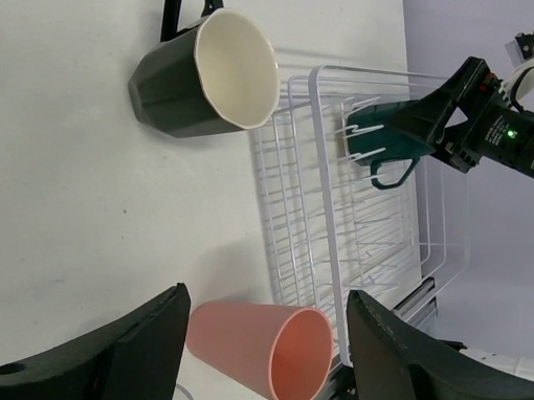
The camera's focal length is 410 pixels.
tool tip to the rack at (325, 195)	10.0 inches.
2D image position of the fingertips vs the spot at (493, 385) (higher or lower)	Higher.
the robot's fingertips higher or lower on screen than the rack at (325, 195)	Lower.
